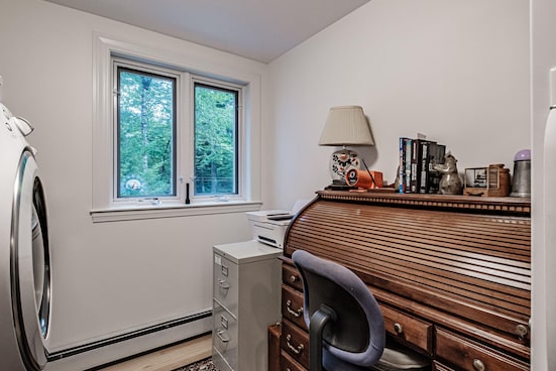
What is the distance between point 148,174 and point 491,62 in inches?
96.4

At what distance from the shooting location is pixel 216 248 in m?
2.12

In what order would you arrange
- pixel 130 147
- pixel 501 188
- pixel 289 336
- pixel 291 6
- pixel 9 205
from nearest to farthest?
pixel 9 205 → pixel 501 188 → pixel 289 336 → pixel 291 6 → pixel 130 147

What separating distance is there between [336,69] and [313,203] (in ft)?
3.46

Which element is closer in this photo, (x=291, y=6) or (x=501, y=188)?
(x=501, y=188)

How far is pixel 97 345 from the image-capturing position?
2143 mm

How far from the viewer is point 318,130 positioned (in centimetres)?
232

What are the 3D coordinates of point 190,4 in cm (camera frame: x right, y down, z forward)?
(-57, -119, 197)

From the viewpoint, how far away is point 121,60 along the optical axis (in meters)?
2.37

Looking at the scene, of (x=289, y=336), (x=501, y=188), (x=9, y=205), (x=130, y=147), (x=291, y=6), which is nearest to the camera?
(x=9, y=205)

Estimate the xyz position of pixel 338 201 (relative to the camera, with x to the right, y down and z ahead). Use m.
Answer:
(0.35, 0.09, 1.68)

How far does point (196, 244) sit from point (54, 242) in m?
0.96

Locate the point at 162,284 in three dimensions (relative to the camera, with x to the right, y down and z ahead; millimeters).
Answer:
(-913, 794, 2432)

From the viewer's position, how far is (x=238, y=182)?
9.82 ft

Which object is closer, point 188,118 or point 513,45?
point 513,45

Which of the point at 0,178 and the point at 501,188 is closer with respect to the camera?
the point at 0,178

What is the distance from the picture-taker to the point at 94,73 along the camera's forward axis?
7.06 feet

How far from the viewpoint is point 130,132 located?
2.45m

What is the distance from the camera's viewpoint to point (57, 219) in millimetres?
2044

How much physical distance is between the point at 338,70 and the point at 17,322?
6.93ft

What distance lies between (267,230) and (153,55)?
1630 millimetres

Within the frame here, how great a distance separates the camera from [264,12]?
6.72 ft

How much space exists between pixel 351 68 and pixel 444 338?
5.64ft
